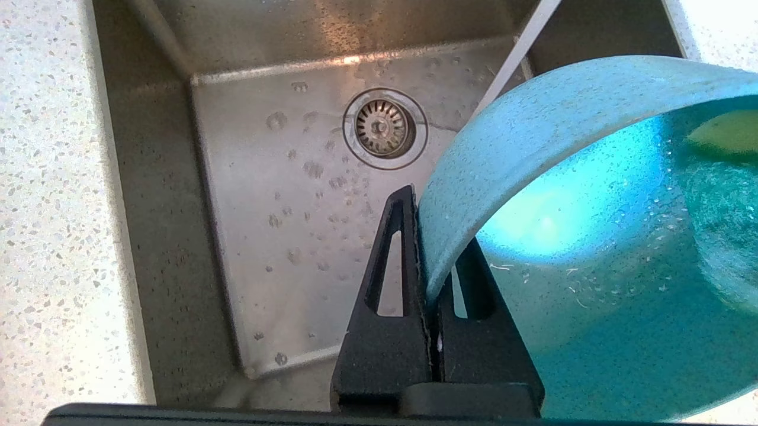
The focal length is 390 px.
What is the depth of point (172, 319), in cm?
30.0
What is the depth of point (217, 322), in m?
0.406
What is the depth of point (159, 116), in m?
0.372
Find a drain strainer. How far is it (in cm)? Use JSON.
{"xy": [385, 120], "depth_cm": 53.6}
